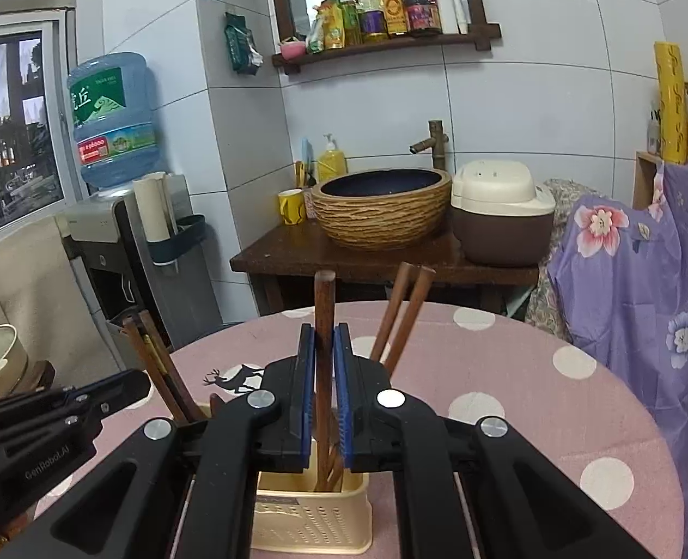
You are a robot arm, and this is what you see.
**How much farther from the viewer is the spot at (341, 135) than the spot at (543, 339)? Tell me briefly.**
The spot at (341, 135) is farther by 647 mm.

**Let me check the distance from the spot at (545, 266) to the spot at (125, 394). Tell me briefly.**
Around 742 mm.

**Can you measure the spot at (328, 160) to the spot at (245, 182)? Tell me briefly.**
Best guess: 301 mm.

**Please compute the straight-line distance between the spot at (341, 135) and the spot at (543, 339). Tell me briefly.**
That's roughly 932 mm.

**Where along the depth axis is the spot at (364, 90), counting from the camera? Tell me briefly.**
Looks like 986 mm.

